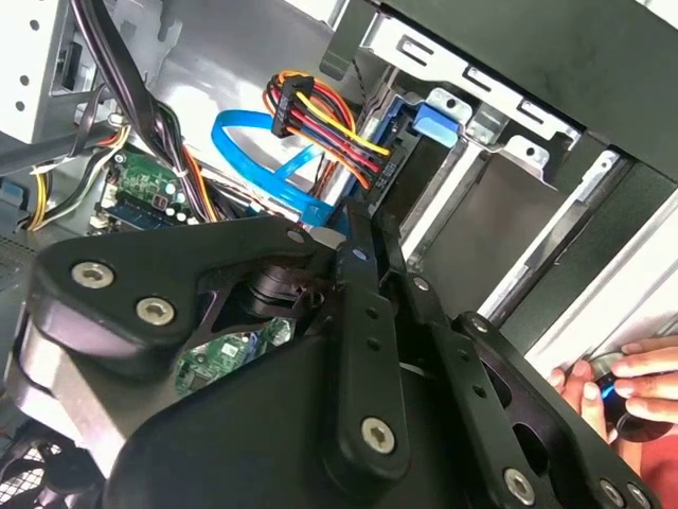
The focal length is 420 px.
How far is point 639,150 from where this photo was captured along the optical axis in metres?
0.141

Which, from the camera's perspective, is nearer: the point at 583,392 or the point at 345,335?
the point at 345,335

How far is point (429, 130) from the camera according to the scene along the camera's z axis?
0.154 m

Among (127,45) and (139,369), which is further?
(127,45)

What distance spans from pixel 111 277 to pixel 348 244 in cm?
6.7

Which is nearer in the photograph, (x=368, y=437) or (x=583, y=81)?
(x=368, y=437)

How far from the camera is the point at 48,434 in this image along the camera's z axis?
0.343 meters

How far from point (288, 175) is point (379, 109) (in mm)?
98

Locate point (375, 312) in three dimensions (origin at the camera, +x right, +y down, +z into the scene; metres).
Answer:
(0.008, 0.013, 0.092)

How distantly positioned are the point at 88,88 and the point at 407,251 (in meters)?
0.257

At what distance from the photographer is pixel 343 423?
62mm

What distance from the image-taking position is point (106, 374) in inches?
2.59

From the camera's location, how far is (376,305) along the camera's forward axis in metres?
0.094

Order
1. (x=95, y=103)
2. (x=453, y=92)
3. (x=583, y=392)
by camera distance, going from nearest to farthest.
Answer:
(x=453, y=92) → (x=95, y=103) → (x=583, y=392)

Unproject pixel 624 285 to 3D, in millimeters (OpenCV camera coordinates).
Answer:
(247, 28, 357)

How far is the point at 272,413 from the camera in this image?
0.066m

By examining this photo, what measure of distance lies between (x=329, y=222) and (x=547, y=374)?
34.1 centimetres

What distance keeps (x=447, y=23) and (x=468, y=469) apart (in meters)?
0.124

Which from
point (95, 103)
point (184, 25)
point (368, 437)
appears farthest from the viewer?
point (184, 25)

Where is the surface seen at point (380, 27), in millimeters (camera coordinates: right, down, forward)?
(14, -73, 134)

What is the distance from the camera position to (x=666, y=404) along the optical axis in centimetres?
32.9

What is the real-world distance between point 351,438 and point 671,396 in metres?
0.384

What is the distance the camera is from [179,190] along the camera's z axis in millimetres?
318
